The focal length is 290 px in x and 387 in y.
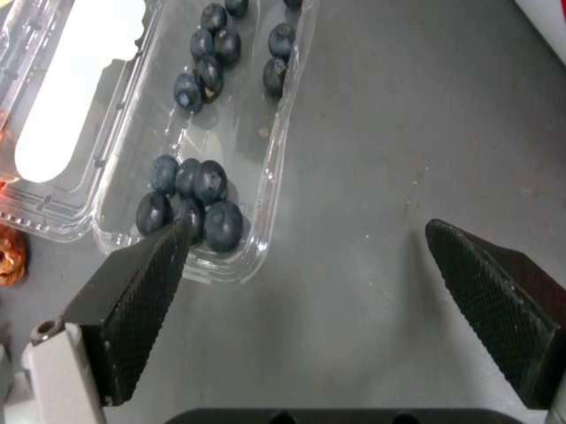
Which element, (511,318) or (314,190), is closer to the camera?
(511,318)

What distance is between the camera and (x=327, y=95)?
0.175m

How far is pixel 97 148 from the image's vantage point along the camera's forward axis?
208mm

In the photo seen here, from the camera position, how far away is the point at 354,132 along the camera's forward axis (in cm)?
16.2

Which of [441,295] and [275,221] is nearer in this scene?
[441,295]

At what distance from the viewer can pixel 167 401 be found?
0.148 m

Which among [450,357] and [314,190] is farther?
[314,190]

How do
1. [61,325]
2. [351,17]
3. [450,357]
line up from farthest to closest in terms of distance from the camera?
[351,17]
[450,357]
[61,325]

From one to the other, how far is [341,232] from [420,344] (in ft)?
0.170

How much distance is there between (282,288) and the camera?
148 mm

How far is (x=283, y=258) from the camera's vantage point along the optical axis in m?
0.153

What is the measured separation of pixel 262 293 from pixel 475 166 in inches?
4.55

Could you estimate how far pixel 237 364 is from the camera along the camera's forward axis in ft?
0.470

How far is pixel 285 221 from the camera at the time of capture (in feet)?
0.521

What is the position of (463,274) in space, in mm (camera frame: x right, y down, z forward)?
(62, 15, 98)

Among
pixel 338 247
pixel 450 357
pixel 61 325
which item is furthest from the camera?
pixel 338 247

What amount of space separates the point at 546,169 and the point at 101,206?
0.256 m

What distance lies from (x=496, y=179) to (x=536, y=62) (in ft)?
0.179

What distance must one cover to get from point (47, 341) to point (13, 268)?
17.4 cm

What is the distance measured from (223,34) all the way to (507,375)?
202mm

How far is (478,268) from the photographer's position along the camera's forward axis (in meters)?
0.090

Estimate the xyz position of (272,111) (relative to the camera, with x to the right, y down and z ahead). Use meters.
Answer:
(-0.008, -0.050, 0.184)

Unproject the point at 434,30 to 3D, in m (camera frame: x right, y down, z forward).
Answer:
(0.088, -0.081, 0.167)
